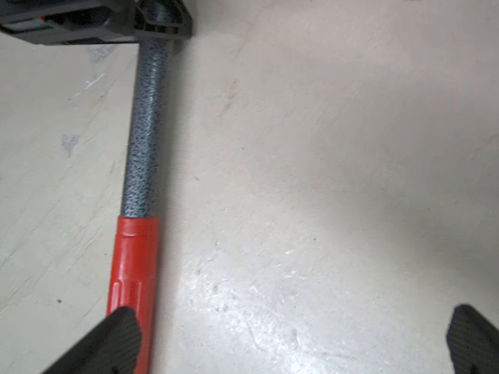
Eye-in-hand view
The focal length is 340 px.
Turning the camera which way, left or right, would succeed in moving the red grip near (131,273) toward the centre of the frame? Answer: Left.
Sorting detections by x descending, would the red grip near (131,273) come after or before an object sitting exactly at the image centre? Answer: After.
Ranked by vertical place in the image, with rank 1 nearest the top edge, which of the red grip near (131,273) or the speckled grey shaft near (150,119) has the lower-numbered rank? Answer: The speckled grey shaft.
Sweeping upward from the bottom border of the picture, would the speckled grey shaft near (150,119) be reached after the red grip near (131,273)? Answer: Yes.
